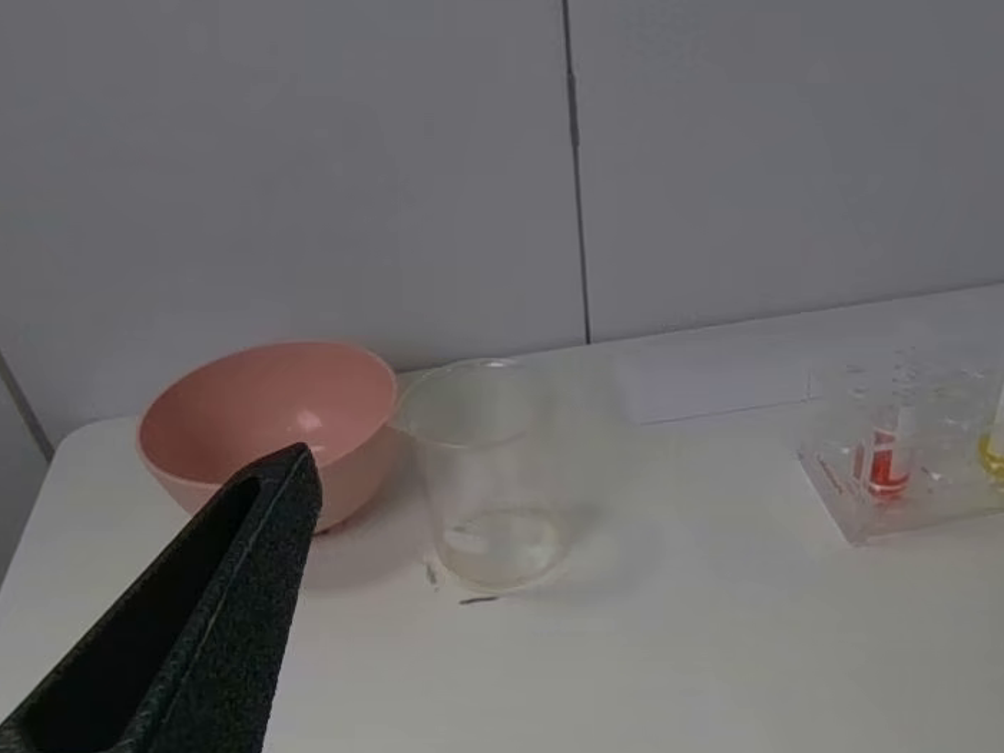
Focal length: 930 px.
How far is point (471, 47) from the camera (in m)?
0.559
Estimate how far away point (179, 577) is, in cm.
9.2
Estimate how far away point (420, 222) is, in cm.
62.5
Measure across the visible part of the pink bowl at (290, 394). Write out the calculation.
Actual size ≈ 14.2 cm
Edges: (138, 436), (400, 436)
Size in pixels = 400 − 138 = 262 px
